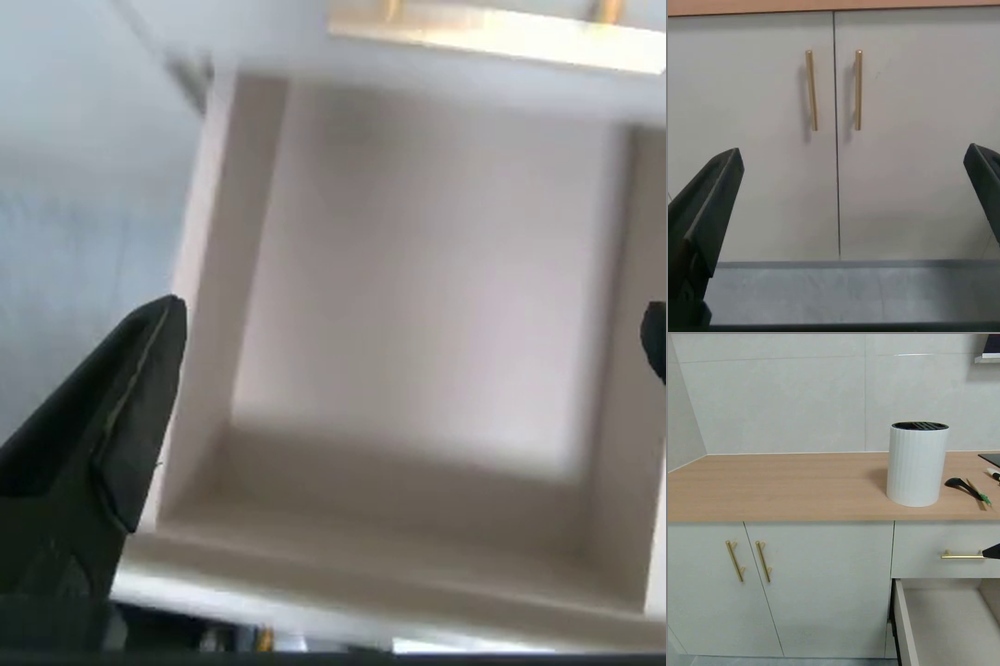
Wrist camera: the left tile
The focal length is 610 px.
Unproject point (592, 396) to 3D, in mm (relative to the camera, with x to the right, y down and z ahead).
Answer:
(226, 56, 510)

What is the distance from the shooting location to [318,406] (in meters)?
0.533

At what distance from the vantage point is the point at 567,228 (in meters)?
0.515

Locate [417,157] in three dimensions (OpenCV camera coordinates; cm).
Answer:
(7.4, -15.2, 52.4)

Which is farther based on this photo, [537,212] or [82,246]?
[82,246]

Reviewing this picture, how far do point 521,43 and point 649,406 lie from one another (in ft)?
0.863

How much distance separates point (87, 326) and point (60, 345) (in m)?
0.052

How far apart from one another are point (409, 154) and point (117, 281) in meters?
0.581

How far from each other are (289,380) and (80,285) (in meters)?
0.555

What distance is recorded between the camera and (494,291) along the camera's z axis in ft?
1.726

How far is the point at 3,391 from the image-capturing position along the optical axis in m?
0.962

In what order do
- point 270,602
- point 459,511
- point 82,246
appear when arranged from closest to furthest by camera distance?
point 270,602 → point 459,511 → point 82,246

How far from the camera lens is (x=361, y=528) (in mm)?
494

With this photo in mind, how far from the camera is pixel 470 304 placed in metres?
0.529

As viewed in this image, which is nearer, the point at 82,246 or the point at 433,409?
the point at 433,409

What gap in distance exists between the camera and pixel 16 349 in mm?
963

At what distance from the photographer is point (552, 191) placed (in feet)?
1.682

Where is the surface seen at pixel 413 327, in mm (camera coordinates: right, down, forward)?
(72, -4, 534)

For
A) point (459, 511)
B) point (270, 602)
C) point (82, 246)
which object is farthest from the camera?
point (82, 246)

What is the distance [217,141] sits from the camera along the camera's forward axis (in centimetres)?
41.2

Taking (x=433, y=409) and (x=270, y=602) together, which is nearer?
(x=270, y=602)

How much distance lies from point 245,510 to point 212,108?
0.303 metres

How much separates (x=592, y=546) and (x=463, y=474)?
11.7 cm
